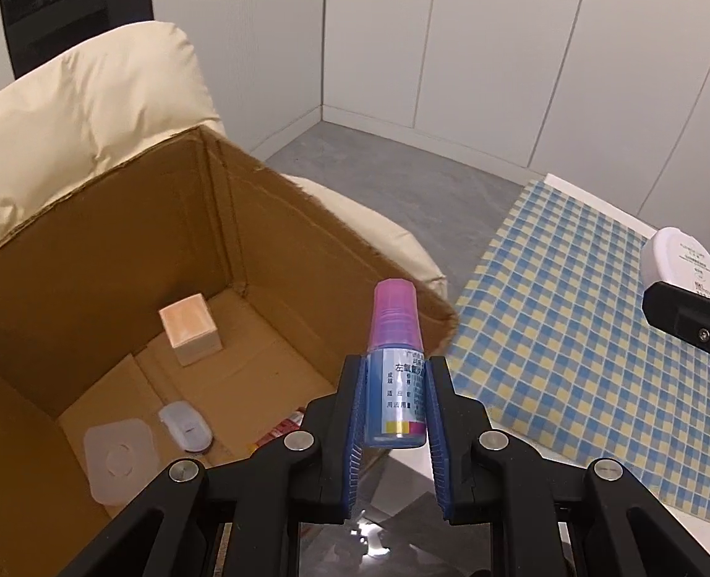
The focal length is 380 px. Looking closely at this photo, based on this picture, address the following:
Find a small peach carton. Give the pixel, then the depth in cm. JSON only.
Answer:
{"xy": [189, 328], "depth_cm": 35.7}

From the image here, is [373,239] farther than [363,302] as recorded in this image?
Yes

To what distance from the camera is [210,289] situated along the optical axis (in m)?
0.43

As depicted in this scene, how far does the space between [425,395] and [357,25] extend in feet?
4.74

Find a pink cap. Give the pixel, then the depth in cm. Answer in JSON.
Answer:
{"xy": [396, 311], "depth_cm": 12.8}

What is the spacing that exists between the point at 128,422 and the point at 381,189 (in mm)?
1098

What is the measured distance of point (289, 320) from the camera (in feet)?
1.29

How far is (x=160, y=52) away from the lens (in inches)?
14.70

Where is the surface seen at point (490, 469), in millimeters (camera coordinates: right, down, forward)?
(27, 38, 68)

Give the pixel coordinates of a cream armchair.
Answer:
(52, 125)

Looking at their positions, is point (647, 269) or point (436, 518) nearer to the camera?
point (647, 269)

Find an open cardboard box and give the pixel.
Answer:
(23,248)

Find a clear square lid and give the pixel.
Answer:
(118, 456)

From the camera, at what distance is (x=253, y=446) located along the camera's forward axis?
334mm

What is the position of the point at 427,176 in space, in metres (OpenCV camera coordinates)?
(0.259, -0.403, 1.309)

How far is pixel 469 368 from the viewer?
35.1cm

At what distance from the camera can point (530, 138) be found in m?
1.16

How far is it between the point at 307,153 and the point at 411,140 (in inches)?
16.32

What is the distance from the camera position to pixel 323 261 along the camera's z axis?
0.27 m

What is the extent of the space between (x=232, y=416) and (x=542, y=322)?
34.6 cm

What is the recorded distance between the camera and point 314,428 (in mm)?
85

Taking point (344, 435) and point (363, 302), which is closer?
point (344, 435)

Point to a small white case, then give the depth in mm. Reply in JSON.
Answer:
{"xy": [183, 425], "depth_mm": 323}
